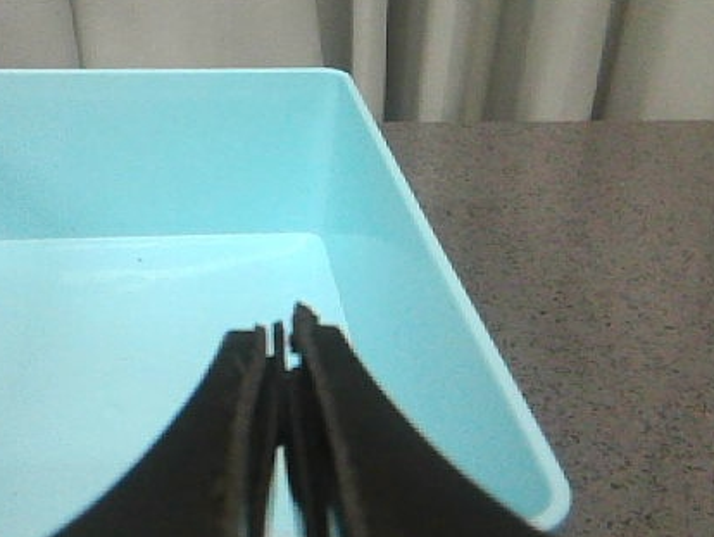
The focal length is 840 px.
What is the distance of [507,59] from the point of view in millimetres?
705

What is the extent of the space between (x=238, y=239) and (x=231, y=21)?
210 mm

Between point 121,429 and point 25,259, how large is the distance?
0.490 ft

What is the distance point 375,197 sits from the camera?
0.369 metres

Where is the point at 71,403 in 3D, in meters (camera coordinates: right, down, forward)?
(-0.122, 0.057, 0.359)

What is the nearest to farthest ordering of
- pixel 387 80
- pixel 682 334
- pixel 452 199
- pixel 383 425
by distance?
pixel 383 425 < pixel 682 334 < pixel 452 199 < pixel 387 80

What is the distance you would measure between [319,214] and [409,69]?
245mm

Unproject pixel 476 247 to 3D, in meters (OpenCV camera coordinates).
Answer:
(0.070, -0.013, 0.504)

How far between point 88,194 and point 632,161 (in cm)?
38.7

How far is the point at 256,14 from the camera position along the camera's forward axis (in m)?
0.610

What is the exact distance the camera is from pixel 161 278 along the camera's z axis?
444 mm

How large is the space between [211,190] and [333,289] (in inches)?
3.58

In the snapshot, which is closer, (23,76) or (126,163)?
(23,76)

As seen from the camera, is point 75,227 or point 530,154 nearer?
point 75,227

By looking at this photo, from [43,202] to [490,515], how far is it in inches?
16.85

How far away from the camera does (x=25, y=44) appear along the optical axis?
582 mm

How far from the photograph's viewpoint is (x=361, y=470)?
0.082 meters

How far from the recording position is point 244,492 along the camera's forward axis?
0.264ft

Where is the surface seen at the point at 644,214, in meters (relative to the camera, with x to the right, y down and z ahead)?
(0.181, -0.035, 0.556)

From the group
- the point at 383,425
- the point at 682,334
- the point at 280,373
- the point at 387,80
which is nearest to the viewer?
the point at 383,425

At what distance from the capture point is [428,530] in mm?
72

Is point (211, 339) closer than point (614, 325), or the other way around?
point (211, 339)

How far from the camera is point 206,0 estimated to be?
0.599m
